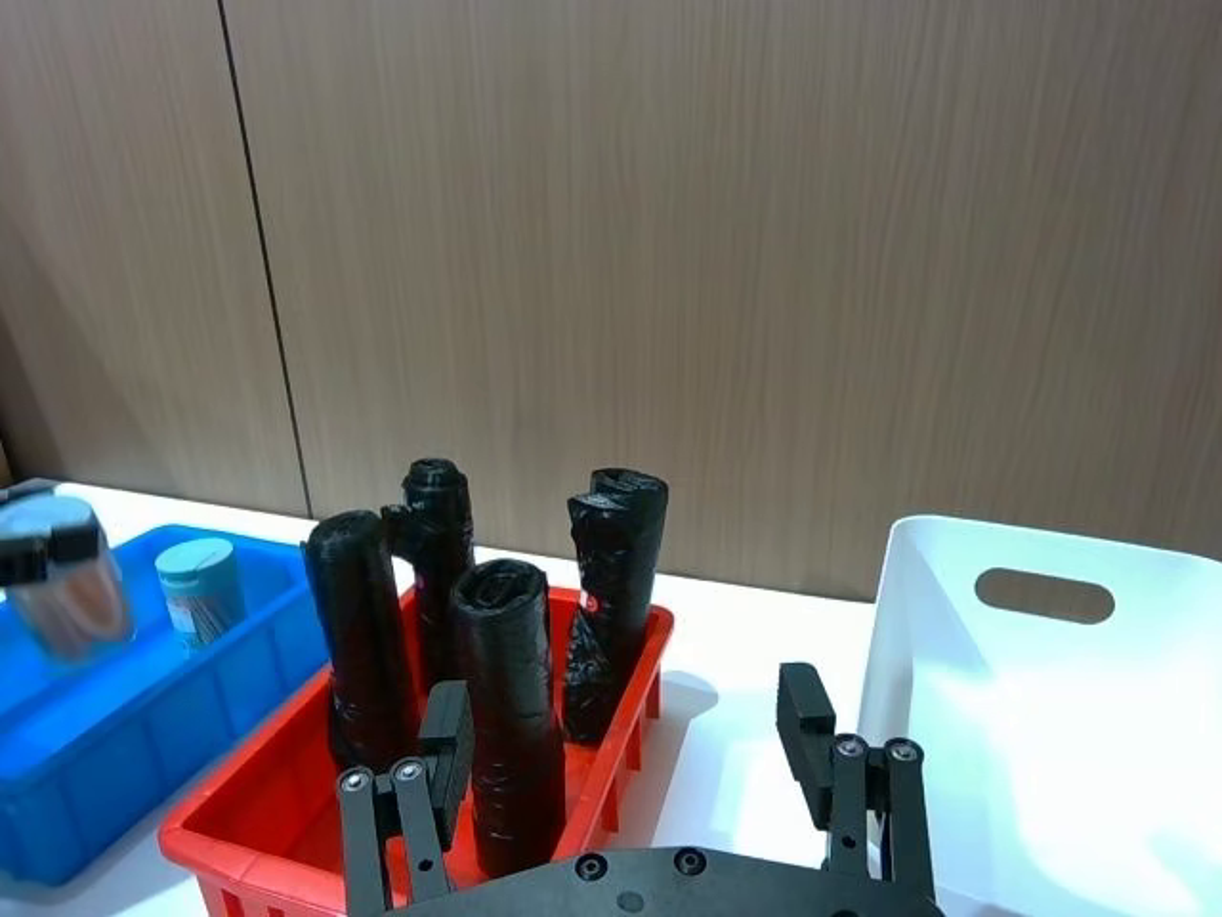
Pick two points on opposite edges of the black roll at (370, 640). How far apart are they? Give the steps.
Real size ≈ 3.6 cm
Edges: (329, 646), (401, 636)
Size in pixels = √((401 − 329)² + (646 − 636)²) = 73 px
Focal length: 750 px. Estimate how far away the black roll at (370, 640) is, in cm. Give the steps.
Depth = focal length × real size ÷ size in pixels = 750 × 3.6 ÷ 73 = 37.0 cm
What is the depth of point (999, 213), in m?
0.487
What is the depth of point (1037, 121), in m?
0.463
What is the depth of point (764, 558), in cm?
63.0
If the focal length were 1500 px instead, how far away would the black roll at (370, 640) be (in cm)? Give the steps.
Depth = focal length × real size ÷ size in pixels = 1500 × 3.6 ÷ 73 = 74.0 cm
